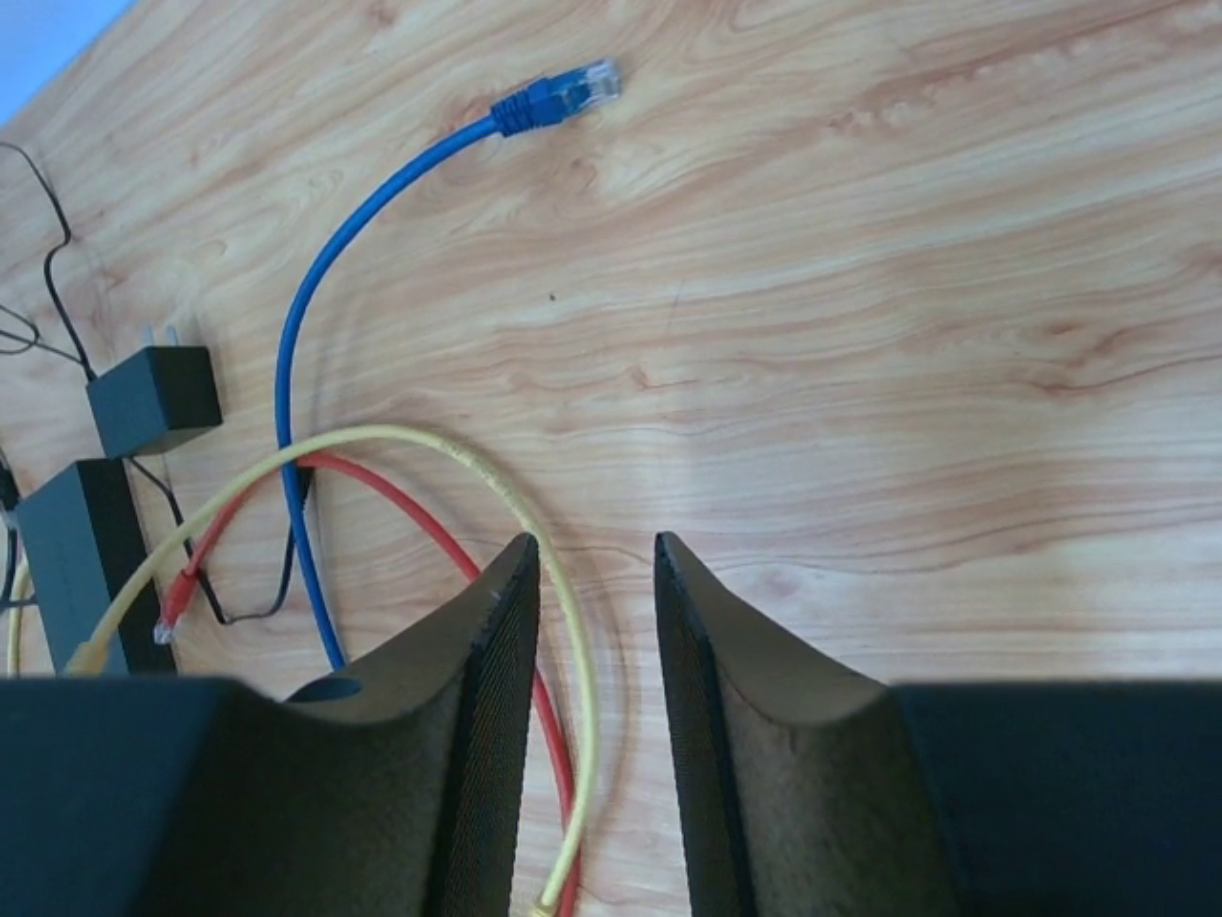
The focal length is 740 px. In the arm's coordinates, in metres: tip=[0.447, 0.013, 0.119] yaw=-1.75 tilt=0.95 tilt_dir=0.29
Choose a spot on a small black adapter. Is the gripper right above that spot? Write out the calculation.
Small black adapter: pixel (79, 524)
Where the gripper would land: (769, 505)
Error right in the picture ≈ -0.412 m
Error up in the picture ≈ -0.035 m
Picture right, in the arm's axes = (cos(yaw), sin(yaw)) = (cos(-1.75), sin(-1.75)) = (-0.178, -0.984)
Picture up, in the arm's axes = (-sin(yaw), cos(yaw)) = (0.984, -0.178)
Move = error right × picture right + error up × picture up = -0.412 × (-0.178, -0.984) + (-0.035) × (0.984, -0.178) = (0.039, 0.412) m
Target = tip + move = (0.447, 0.013) + (0.039, 0.412) = (0.486, 0.425) m
Distance to move = √(0.039² + 0.412²) = 0.414 m
Lined up (within 0.02 m)? 0.414 ≥ 0.02, so no
